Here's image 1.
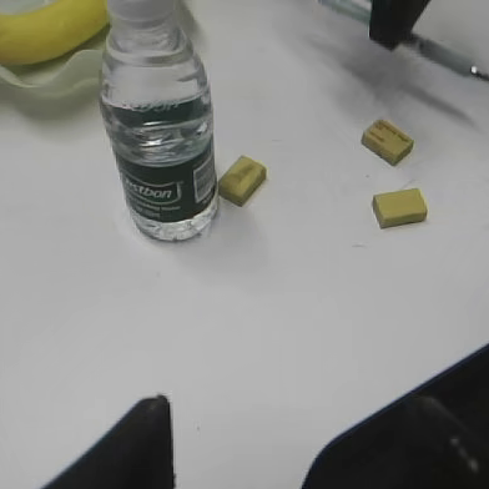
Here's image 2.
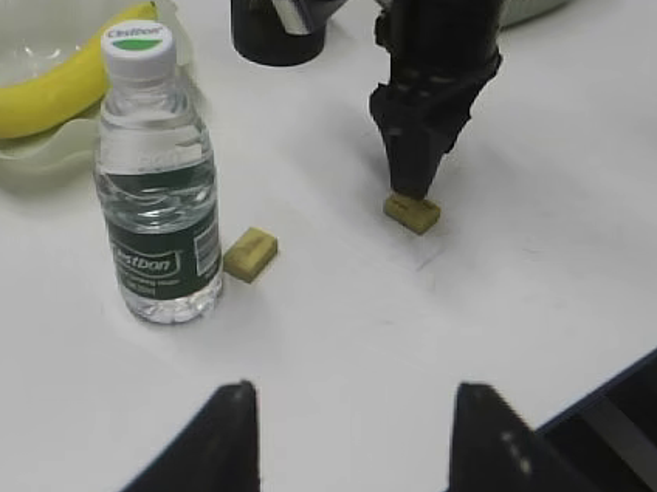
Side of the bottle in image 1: left.
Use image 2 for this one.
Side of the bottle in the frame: left.
